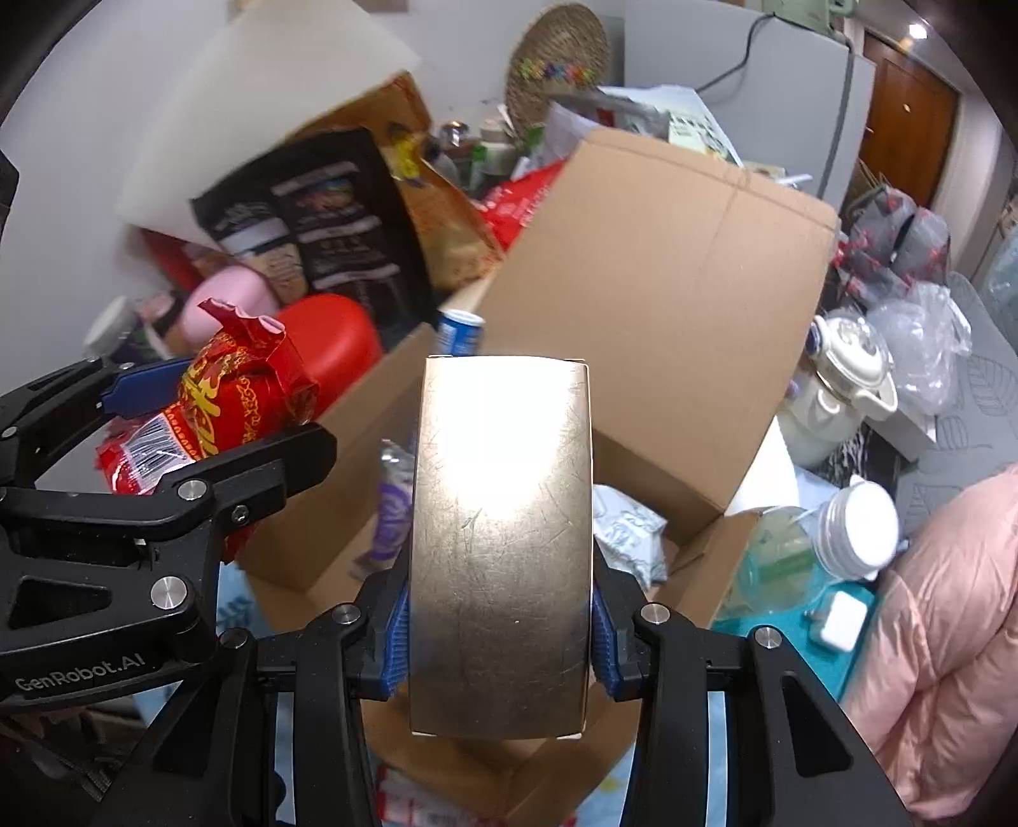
Q1. Is the gold box more than 20 mm in width?
A1. Yes.

Q2. Let me check the distance from the gold box at (x=502, y=541) to the red snack bag at (x=216, y=407). Answer in a sentence.
A2. In the real scene, the gold box and the red snack bag are separated by 85 mm, point to point.

Q3. Give me the depth of the gold box. Answer in a sentence.
A3. In camera coordinates, the gold box has a depth of 89 mm.

